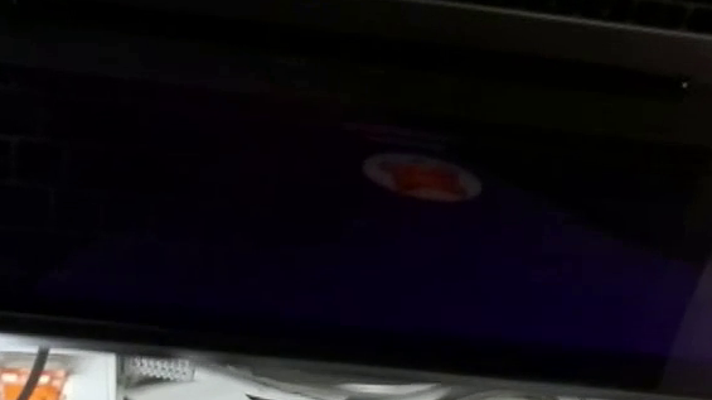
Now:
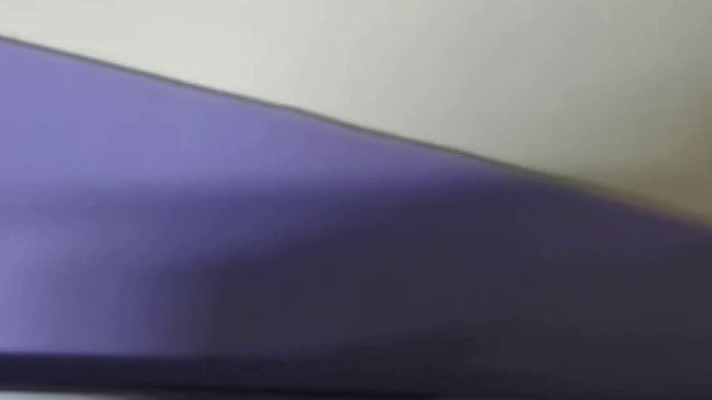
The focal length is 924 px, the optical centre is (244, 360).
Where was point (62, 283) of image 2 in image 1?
out of view
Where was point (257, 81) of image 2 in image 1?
out of view
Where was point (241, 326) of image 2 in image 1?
out of view
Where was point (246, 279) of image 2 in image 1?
out of view
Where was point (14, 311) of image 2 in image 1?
out of view
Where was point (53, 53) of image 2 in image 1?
out of view
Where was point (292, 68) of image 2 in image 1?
out of view
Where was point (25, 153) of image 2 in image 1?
out of view
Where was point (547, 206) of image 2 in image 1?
out of view
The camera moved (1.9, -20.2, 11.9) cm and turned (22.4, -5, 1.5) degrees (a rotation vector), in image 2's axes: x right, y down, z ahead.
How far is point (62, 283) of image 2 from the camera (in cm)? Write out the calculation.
Match in image 1: out of view, so can't triangulate
Depth ≈ 17.0 cm
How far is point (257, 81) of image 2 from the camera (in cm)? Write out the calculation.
Match in image 1: out of view, so can't triangulate
Depth ≈ 16.0 cm
